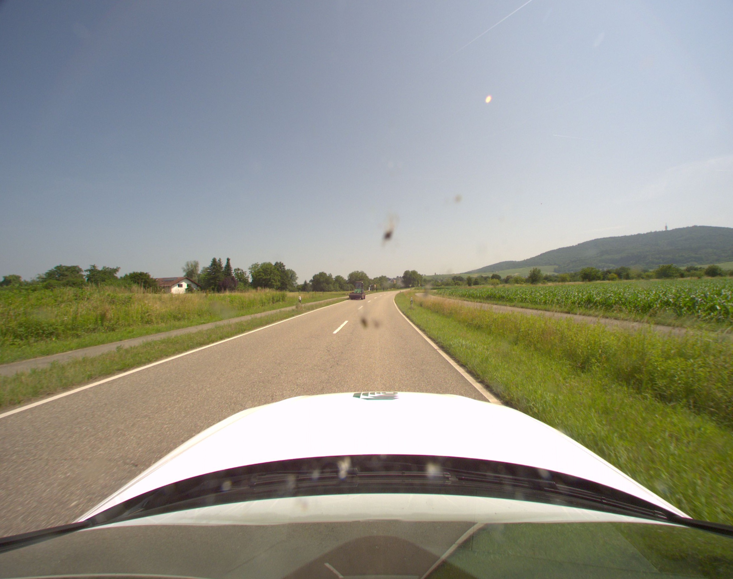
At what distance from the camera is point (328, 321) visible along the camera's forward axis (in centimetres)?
1354

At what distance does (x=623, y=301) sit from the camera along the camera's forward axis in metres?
13.1

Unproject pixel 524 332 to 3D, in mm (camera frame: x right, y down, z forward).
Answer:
(3948, 1154, 7105)

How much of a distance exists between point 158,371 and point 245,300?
62.2 ft

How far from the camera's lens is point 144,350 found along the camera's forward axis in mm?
6813

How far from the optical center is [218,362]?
5.88 m

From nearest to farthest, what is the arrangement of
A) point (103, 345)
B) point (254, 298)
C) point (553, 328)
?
point (553, 328) < point (103, 345) < point (254, 298)

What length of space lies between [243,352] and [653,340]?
26.8ft

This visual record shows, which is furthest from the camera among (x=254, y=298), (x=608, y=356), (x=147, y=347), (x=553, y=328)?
(x=254, y=298)

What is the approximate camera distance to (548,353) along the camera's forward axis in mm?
5675

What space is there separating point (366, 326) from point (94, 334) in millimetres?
9934

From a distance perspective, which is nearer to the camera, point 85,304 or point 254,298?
point 85,304

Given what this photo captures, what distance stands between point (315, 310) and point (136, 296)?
10035 mm

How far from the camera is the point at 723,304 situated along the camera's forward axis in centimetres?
907

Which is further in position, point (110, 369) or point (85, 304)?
point (85, 304)

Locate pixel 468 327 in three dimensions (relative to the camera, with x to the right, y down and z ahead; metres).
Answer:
(3.51, 1.42, 9.99)

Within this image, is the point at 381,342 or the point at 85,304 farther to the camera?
the point at 85,304

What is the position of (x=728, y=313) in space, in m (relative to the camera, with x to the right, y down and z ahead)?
(11.53, 0.82, 8.85)

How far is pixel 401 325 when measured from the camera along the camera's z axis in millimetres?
12173

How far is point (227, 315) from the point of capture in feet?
60.0

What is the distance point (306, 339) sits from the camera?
8680mm

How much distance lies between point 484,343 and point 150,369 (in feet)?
24.4

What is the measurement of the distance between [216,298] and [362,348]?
1717cm
